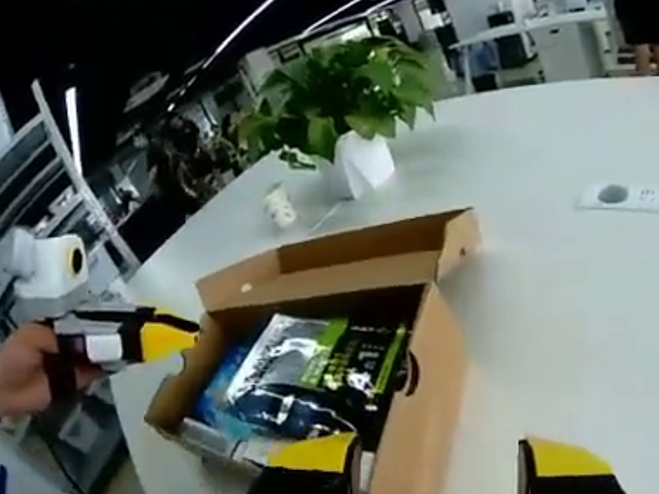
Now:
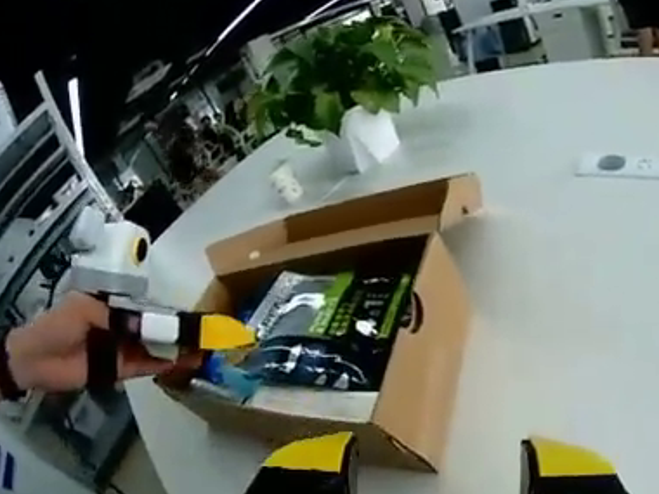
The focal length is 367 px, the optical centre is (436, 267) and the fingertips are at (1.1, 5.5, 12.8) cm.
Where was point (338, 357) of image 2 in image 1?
[332, 412]
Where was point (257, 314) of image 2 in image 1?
[249, 358]
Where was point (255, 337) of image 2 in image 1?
[246, 381]
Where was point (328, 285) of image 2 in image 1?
[321, 330]
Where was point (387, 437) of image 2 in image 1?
out of view
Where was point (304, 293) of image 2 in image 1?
[296, 338]
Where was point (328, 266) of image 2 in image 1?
[322, 310]
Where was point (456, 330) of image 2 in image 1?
[453, 381]
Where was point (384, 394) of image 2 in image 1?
[379, 458]
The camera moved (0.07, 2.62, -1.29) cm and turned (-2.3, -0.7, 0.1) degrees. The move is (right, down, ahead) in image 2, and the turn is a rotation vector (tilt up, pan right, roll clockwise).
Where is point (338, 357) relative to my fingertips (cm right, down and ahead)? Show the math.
Same point in image 1: (332, 412)
Lens distortion: too large to triangulate
Depth by eye ≈ 24.6 cm
Right of the camera ≈ -6.9 cm
Down from the camera ≈ 6.3 cm
Offset = (right, down, depth) - fingertips = (-6.9, 6.3, 24.6) - (1.1, 5.5, 12.8) = (-8.0, 0.8, 11.8) cm
Would the fingertips close on that exact spot? no
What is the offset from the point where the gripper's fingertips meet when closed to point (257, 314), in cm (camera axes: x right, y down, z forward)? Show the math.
Same point in image 1: (249, 358)
Lens distortion: too large to triangulate
Depth by eye ≈ 30.1 cm
Right of the camera ≈ -16.1 cm
Down from the camera ≈ 4.2 cm
Offset = (right, down, depth) - fingertips = (-16.1, 4.2, 30.1) - (1.1, 5.5, 12.8) = (-17.2, -1.3, 17.3) cm
Would the fingertips close on that exact spot? no
